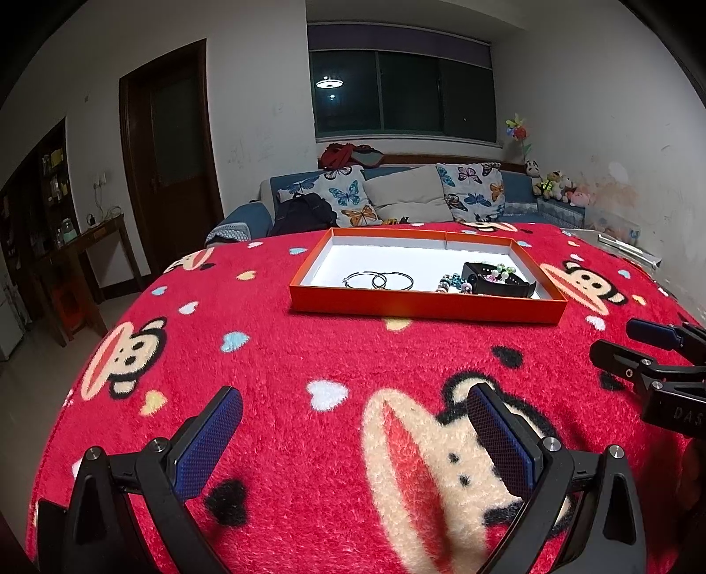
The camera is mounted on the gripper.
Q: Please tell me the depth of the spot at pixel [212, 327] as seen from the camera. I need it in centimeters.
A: Somewhere near 27.6 centimeters.
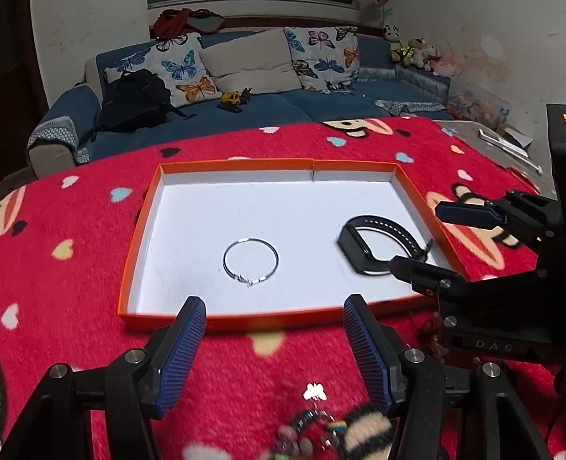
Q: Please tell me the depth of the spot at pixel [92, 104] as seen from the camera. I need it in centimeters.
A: Somewhere near 118.5 centimeters.
